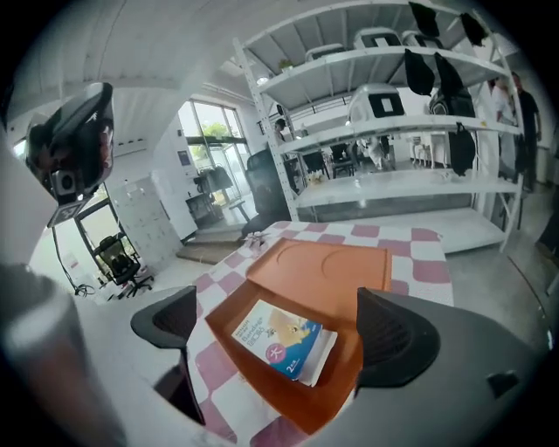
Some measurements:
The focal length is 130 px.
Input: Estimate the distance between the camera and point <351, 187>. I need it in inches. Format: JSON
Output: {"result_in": 32.5}
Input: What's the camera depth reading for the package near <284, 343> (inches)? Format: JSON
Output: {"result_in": 6.1}
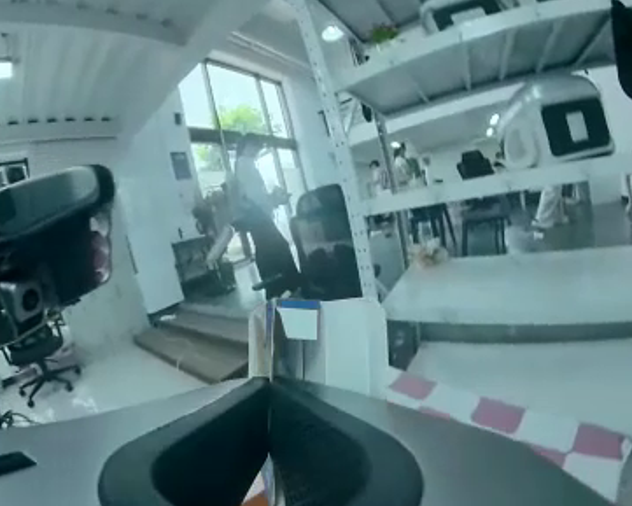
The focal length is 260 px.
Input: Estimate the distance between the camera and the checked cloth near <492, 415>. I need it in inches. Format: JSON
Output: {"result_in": 14.8}
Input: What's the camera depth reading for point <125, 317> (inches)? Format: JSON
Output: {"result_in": 99.2}
